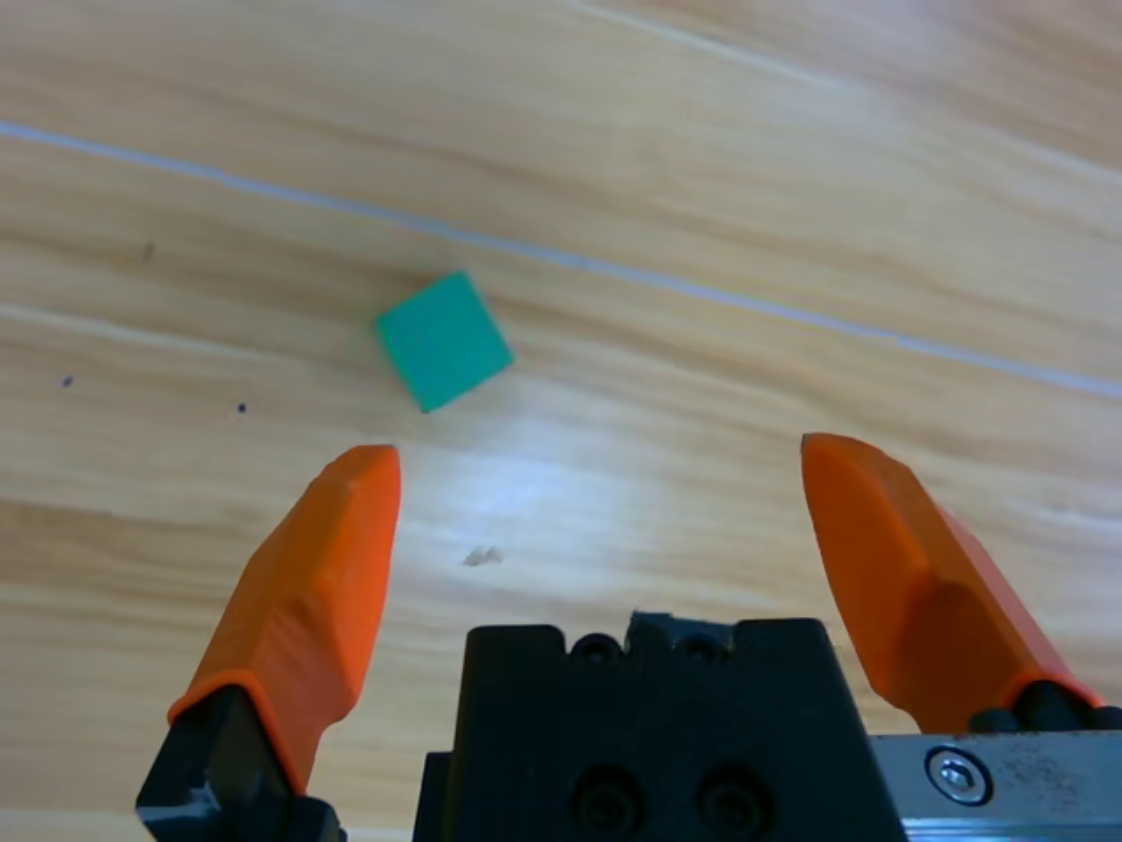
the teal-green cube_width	4.0 cm
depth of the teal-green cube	25.6 cm
